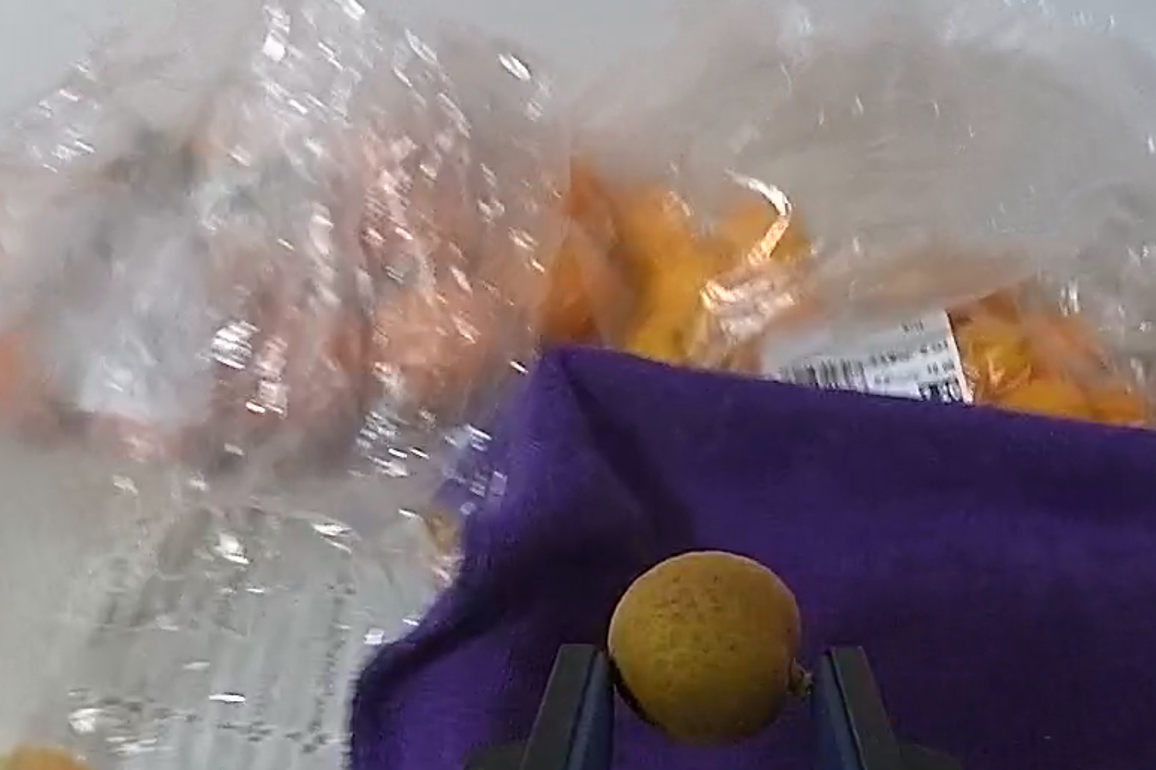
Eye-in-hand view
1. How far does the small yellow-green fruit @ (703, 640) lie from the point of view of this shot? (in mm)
About 115 mm
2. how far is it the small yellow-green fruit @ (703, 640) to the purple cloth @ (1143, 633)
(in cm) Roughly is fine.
About 17 cm
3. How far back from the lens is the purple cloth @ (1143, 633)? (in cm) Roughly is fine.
About 23 cm
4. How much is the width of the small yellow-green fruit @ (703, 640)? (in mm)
About 25 mm
